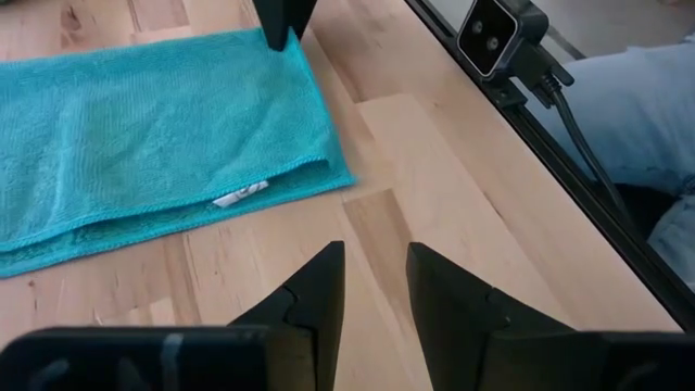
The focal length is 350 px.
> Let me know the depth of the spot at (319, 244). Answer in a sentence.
In this image, the depth of the spot at (319, 244) is roughly 184 mm.
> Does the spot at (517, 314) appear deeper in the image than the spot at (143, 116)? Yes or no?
No
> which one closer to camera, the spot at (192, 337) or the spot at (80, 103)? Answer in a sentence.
From the camera's viewpoint, the closer of the spot at (192, 337) and the spot at (80, 103) is the spot at (192, 337).
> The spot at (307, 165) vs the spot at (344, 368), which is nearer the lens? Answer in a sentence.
Of the spot at (307, 165) and the spot at (344, 368), the camera is closer to the spot at (344, 368).
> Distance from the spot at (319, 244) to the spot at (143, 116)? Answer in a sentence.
The Euclidean distance from the spot at (143, 116) to the spot at (319, 244) measures 140 mm.
